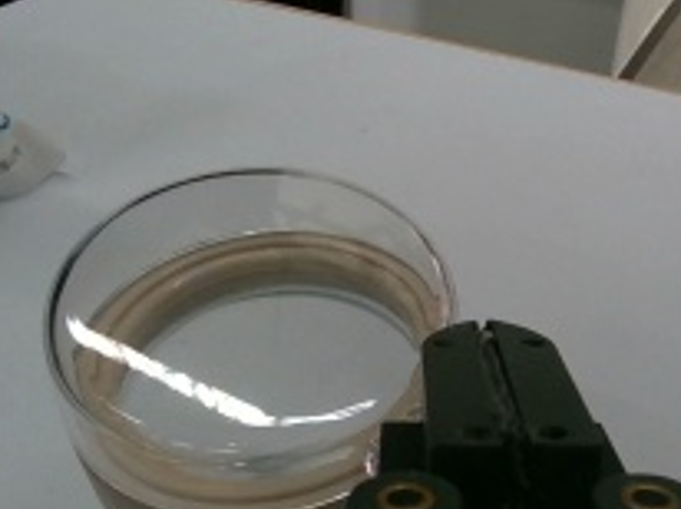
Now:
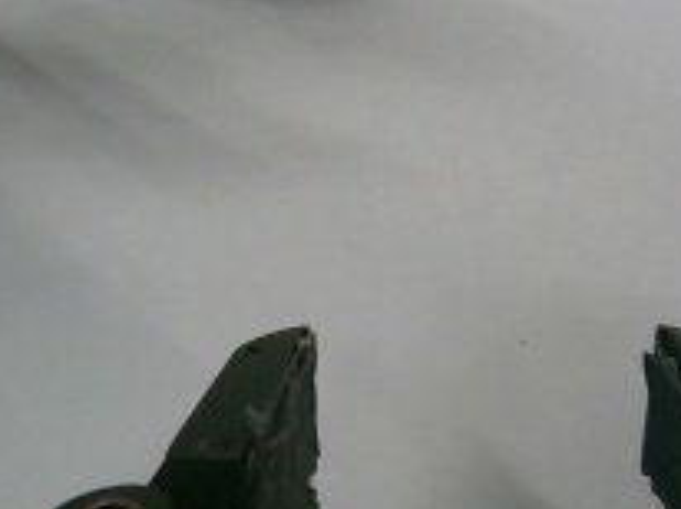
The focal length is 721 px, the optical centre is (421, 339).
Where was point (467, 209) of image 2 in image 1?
[35, 395]
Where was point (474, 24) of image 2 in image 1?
[73, 236]
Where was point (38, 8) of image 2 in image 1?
out of view
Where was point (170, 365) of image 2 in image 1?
out of view
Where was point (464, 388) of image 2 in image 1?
out of view
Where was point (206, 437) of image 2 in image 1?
on the gripper
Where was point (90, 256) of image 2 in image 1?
out of view
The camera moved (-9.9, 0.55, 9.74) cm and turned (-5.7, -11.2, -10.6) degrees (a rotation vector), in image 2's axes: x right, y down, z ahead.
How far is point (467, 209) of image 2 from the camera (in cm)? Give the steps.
Same point in image 1: (35, 395)
Lens distortion: small
Without the rotation = (35, 395) rotated by (5.7, 11.2, 10.6) degrees = (203, 268)
Disparity in x = 203 - 467 = -264 px
Pixels from centre = 203 - 421 = -218 px
Depth = (focal length · move right - pixels from centre · move ahead) / disparity = (721 · (-9.9) - (-218) · 9.74) / (-264) = (-7137.9 - (-2123.32)) / (-264) = -5014.58 / (-264) = 19.0 cm
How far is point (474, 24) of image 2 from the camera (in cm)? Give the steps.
Same point in image 1: (73, 236)
Lens distortion: small
Without the rotation = (73, 236) rotated by (5.7, 11.2, 10.6) degrees = (257, 124)
Disparity in x = 257 - 474 = -217 px
Pixels from centre = 257 - 421 = -164 px
Depth = (focal length · move right - pixels from centre · move ahead) / disparity = (721 · (-9.9) - (-164) · 9.74) / (-217) = (-7137.9 - (-1597.36)) / (-217) = -5540.54 / (-217) = 25.5 cm
